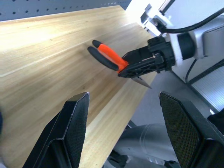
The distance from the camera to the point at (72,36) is 329 millimeters.
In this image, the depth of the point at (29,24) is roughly 285 millimeters.
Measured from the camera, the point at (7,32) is 250 millimeters away.
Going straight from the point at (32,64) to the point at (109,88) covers 151 millimeters.
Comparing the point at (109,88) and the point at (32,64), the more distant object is the point at (109,88).
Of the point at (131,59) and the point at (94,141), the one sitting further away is the point at (131,59).
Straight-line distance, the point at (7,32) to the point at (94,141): 251 millimeters.
